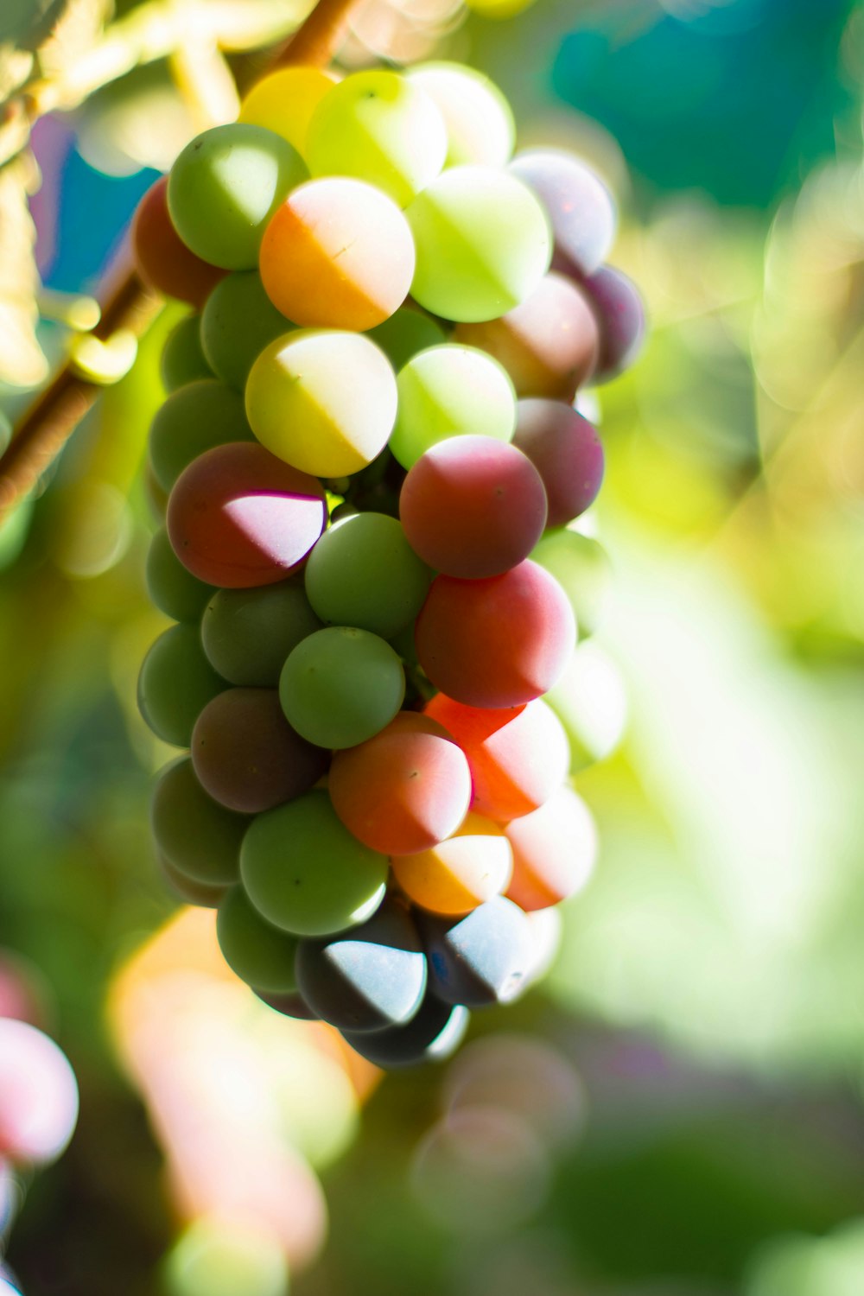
the grape cluster @ <375, 538> real width = 4.4 cm
lens-to-grape cluster @ <375, 538> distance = 11.9 cm
grip width for the grape @ <495, 637> = 1.6 cm
the grape cluster @ <375, 538> measured length = 10.3 cm
